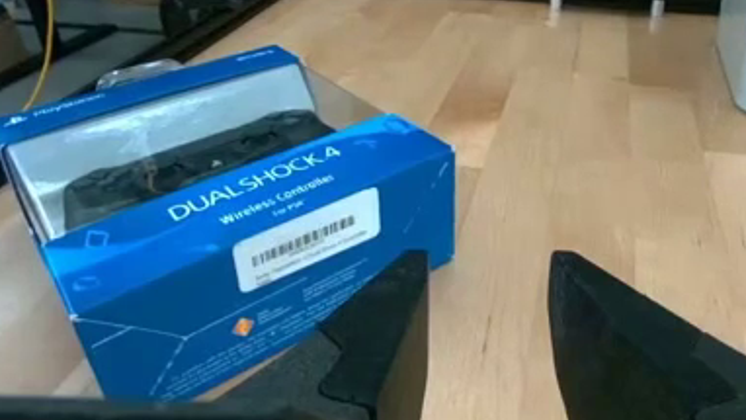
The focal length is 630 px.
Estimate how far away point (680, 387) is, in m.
0.062
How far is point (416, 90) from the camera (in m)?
0.513
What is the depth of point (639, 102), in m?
0.493
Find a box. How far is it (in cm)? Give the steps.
Location: (256, 208)
Edge pixels: (54, 275), (407, 122)
Size in the image = √((407 - 54)² + (275 - 122)²) = 385 px
True size ≈ 16.6 cm
Distance = focal length × true size / size in the image = 630 × 16.6 / 385 = 27.2 cm
